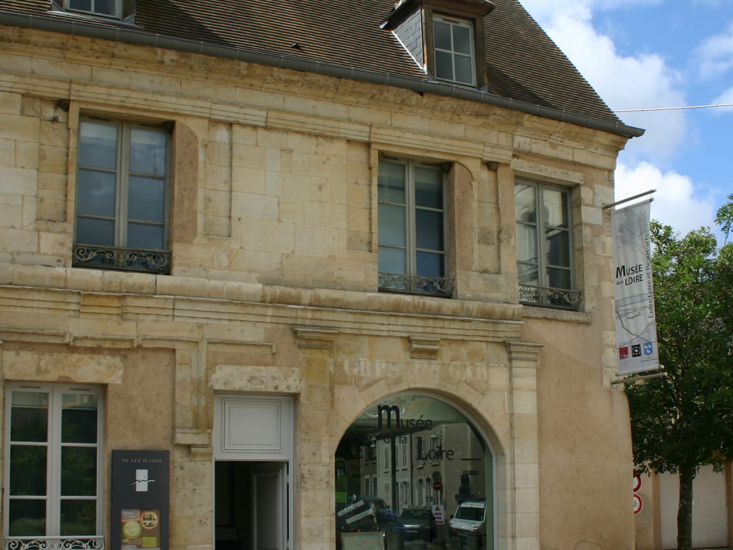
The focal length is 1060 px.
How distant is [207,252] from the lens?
408 inches

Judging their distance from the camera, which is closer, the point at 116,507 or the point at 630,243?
the point at 116,507

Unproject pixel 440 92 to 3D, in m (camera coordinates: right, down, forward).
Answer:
(0.81, -2.01, 11.70)

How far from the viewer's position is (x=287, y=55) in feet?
35.7

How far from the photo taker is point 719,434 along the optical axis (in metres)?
14.8

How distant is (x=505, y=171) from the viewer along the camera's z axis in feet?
40.4

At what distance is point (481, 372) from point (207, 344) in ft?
10.4

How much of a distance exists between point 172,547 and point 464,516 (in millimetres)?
3475

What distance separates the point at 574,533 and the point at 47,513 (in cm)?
581

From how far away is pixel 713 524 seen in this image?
22.9m

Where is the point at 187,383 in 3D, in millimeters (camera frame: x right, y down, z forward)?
(-1711, 1035, 10023)

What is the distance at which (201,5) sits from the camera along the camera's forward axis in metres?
11.3

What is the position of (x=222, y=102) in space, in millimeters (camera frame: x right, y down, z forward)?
(-1476, -1764, 10743)

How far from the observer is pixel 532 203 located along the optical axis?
1270 cm

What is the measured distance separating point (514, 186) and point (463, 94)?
131cm

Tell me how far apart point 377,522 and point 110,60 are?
215 inches

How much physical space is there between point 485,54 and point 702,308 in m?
5.11

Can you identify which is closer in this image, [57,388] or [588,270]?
[57,388]

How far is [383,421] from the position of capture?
11240 millimetres

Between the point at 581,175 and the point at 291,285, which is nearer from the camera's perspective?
the point at 291,285

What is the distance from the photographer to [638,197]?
12.4 metres
